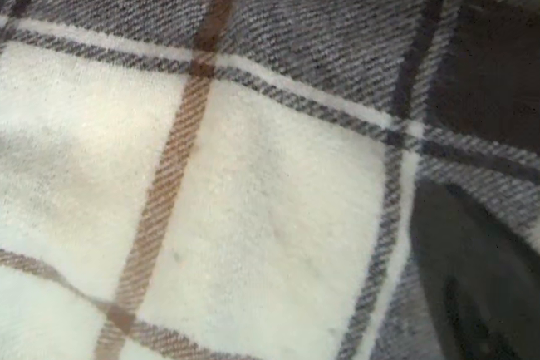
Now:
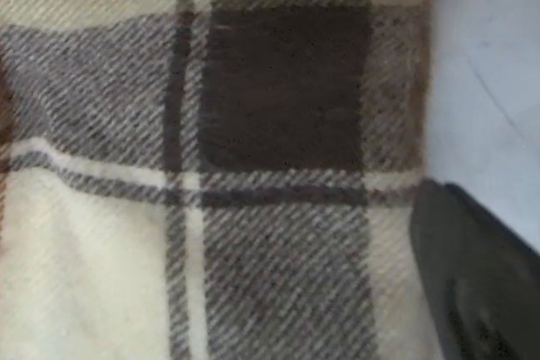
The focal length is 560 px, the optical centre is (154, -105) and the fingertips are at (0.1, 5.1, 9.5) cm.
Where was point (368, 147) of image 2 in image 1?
out of view
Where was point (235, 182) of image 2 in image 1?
[451, 140]
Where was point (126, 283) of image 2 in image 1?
[337, 202]
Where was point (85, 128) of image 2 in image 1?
[308, 59]
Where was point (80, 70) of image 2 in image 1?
[317, 6]
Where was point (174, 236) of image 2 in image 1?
[391, 171]
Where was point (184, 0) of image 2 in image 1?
out of view
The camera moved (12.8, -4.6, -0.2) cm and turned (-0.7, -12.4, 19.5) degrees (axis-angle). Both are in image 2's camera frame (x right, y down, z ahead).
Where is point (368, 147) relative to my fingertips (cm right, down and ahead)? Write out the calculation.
Same point in image 1: out of view, so can't triangulate
Depth ≈ 15.3 cm
Right of the camera ≈ 5.8 cm
Down from the camera ≈ 6.4 cm
From the fingertips = (right, down, depth) - fingertips = (5.8, 6.4, 15.3) - (0.1, 5.1, 9.5) = (5.7, 1.3, 5.8) cm
Between the fingers? no
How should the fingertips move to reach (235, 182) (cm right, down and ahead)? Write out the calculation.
Same point in image 1: (451, 140)
Lens distortion: small
Without the rotation = (451, 140) rotated by (0.7, 12.4, -19.5) degrees = (706, 19)
Parallax in x = 706 - 235 = 471 px
Pixels from centre = 706 - 154 = 552 px
Depth = (focal length · move right - pixels from centre · move ahead) / parallax = (560 · 12.8 - 552 · (-0.2)) / 471 = (7168 - (-110.4)) / 471 = 7278.4 / 471 = 15.5 cm
Right of the camera ≈ 2.2 cm
Down from the camera ≈ 7.4 cm
From the fingertips = (right, down, depth) - fingertips = (2.2, 7.4, 15.5) - (0.1, 5.1, 9.5) = (2.1, 2.3, 6.0) cm
Between the fingers? no
